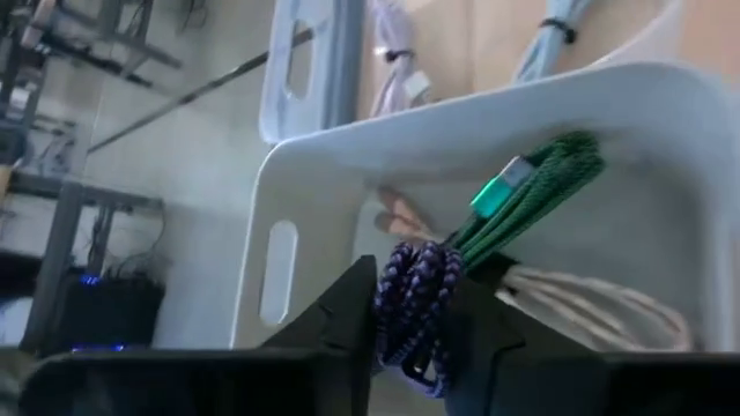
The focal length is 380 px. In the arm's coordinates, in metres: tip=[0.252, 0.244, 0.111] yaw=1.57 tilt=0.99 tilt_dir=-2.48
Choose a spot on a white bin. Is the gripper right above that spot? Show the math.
White bin: pixel (641, 232)
Spot straight below the gripper: (537, 306)
Error right in the picture ≈ 0.046 m
Error up in the picture ≈ 0.028 m
Picture right, in the arm's axes = (cos(yaw), sin(yaw)) = (cos(1.57), sin(1.57)) = (0.001, 1.000)
Picture up, in the arm's axes = (-sin(yaw), cos(yaw)) = (-1.000, 0.001)
Move = error right * picture right + error up * picture up = 0.046 * (0.001, 1.000) + 0.028 * (-1.000, 0.001) = (-0.028, 0.046) m
Target = tip + move = (0.252, 0.244) + (-0.028, 0.046) = (0.224, 0.290) m
Length of the move = sqrt((-0.028)^2 + 0.046^2) = 0.054 m
Lined up (within 0.02 m)? 0.054 >= 0.02, so no
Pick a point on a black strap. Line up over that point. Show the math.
Black strap: pixel (553, 22)
Spot straight below the gripper: (537, 306)
Error right in the picture ≈ 0.037 m
Error up in the picture ≈ 0.139 m
Picture right, in the arm's axes = (cos(yaw), sin(yaw)) = (cos(1.57), sin(1.57)) = (0.001, 1.000)
Picture up, in the arm's axes = (-sin(yaw), cos(yaw)) = (-1.000, 0.001)
Move = error right * picture right + error up * picture up = 0.037 * (0.001, 1.000) + 0.139 * (-1.000, 0.001) = (-0.139, 0.037) m
Target = tip + move = (0.252, 0.244) + (-0.139, 0.037) = (0.113, 0.281) m
Length of the move = sqrt((-0.139)^2 + 0.037^2) = 0.144 m
Lined up before the move (within 0.02 m)? 0.144 >= 0.02, so no
